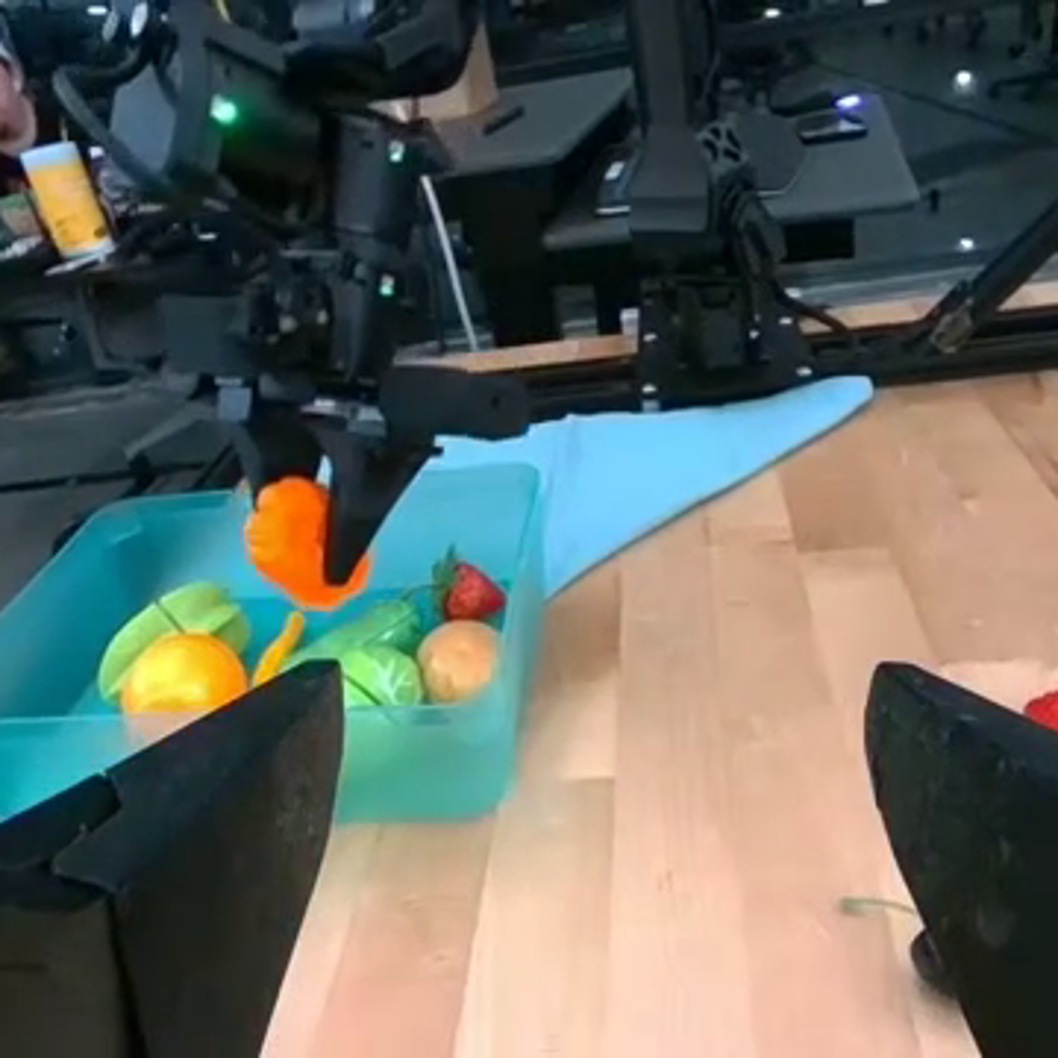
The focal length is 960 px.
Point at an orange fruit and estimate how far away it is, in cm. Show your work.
Location: (183, 677)
Edge pixels: (127, 673), (245, 673)
Span in pixels = 245 - 127 = 118 px
True span ≈ 5.0 cm
Depth = focal length * true span / span in pixels = 960 * 5.0 / 118 = 40.7 cm
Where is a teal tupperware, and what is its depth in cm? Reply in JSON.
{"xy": [119, 556], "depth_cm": 53.1}
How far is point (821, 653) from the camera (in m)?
0.429
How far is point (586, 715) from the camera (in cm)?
42.1
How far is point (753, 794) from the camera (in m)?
0.365
